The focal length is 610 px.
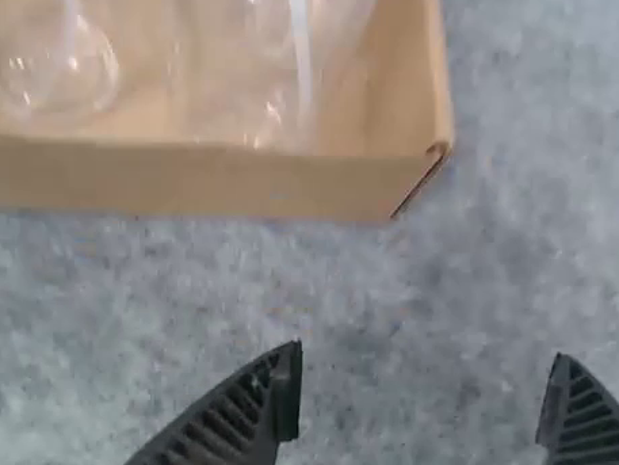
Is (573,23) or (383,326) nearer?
(383,326)

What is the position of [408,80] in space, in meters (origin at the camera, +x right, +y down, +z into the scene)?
(0.029, -0.045, 0.183)

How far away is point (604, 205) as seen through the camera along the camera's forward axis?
0.713 ft

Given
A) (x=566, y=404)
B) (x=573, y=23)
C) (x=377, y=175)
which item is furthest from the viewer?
(x=573, y=23)

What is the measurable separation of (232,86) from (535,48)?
0.125 metres

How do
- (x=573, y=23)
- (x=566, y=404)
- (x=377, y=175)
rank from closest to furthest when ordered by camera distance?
(x=566, y=404) < (x=377, y=175) < (x=573, y=23)

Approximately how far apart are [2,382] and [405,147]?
128 mm

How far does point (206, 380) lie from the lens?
0.178 m

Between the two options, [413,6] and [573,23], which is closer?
[413,6]

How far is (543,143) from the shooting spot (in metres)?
0.227

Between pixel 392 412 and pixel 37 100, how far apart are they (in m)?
0.147

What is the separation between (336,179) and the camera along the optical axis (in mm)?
173

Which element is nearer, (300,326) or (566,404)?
(566,404)

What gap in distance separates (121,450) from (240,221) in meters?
0.074

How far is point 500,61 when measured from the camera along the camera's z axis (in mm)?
242

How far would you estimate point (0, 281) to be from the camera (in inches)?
7.06

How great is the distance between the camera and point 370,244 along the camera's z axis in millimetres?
198

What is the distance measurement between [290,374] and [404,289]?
0.264 feet

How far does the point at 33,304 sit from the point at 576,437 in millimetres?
146

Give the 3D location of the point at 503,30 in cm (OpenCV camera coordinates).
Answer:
(7.8, -8.2, 24.9)

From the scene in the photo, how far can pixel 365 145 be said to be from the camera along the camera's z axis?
21.4 centimetres

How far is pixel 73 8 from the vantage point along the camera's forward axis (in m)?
0.215

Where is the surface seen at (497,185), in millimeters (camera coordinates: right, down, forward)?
(66, -17, 214)
